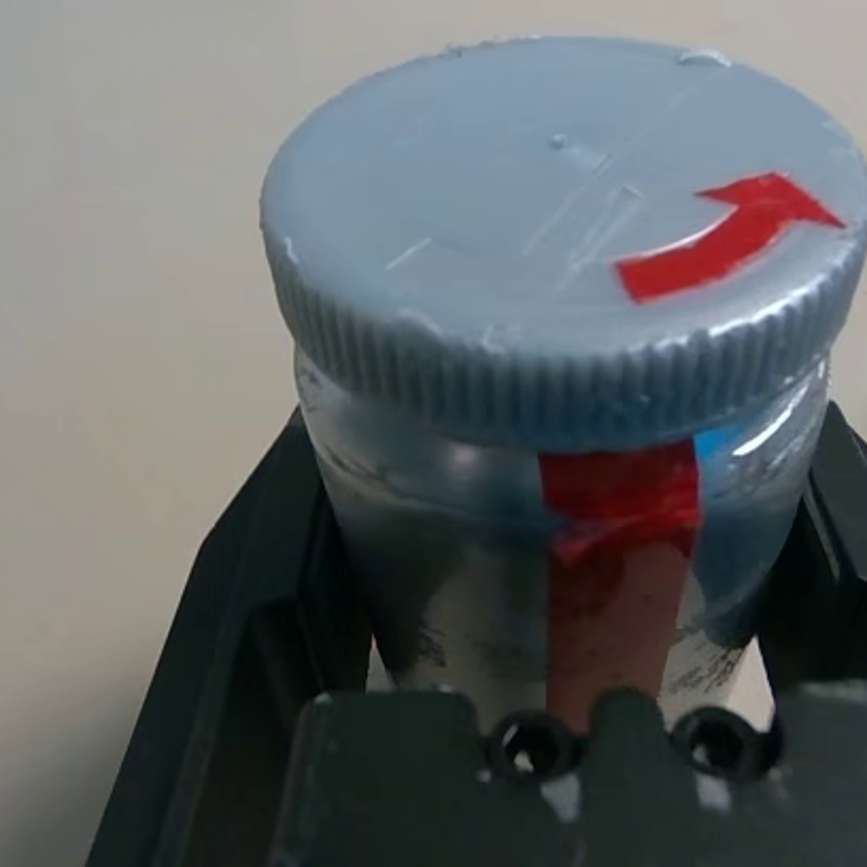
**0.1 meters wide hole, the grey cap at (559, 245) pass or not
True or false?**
true

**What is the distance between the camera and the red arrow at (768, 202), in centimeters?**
6.6

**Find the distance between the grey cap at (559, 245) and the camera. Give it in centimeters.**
6.3

